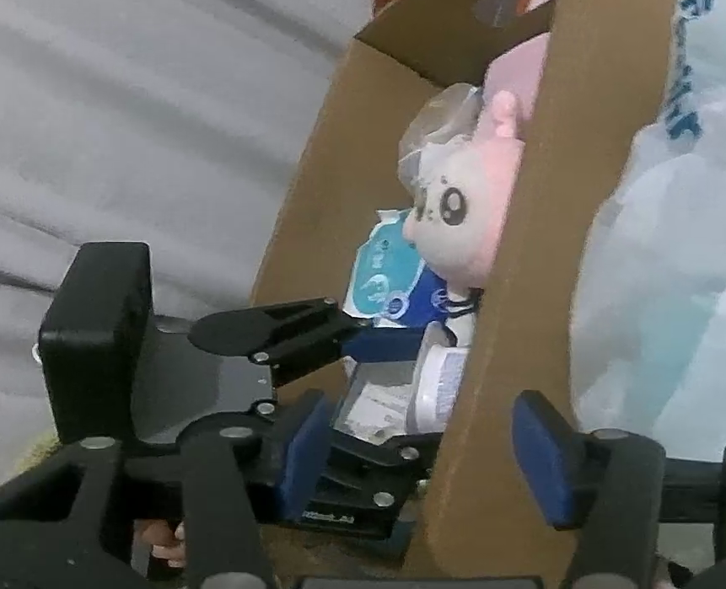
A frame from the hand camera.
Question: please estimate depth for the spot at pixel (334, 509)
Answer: Roughly 226 millimetres.

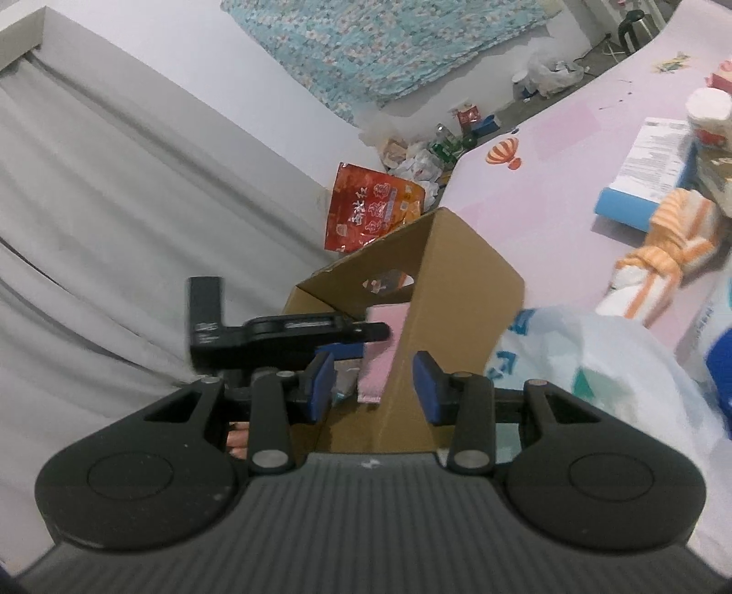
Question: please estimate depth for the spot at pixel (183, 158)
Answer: Roughly 1387 millimetres.

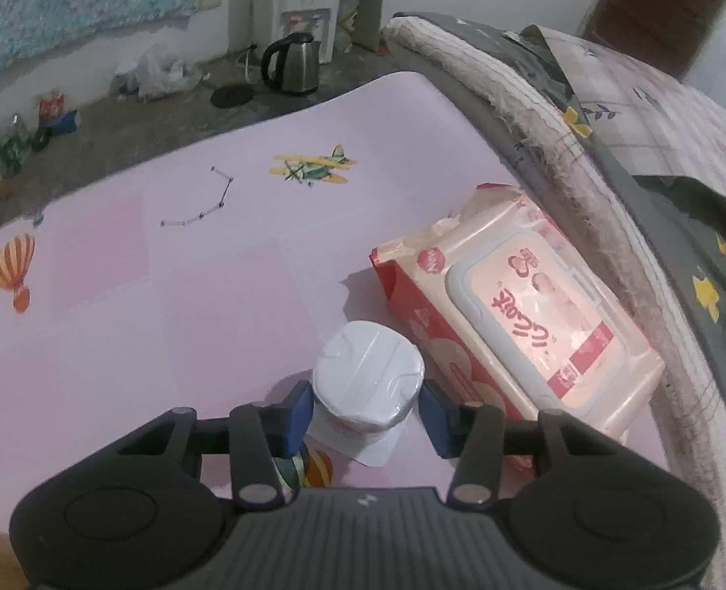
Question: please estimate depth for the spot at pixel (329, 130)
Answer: Roughly 316 millimetres.

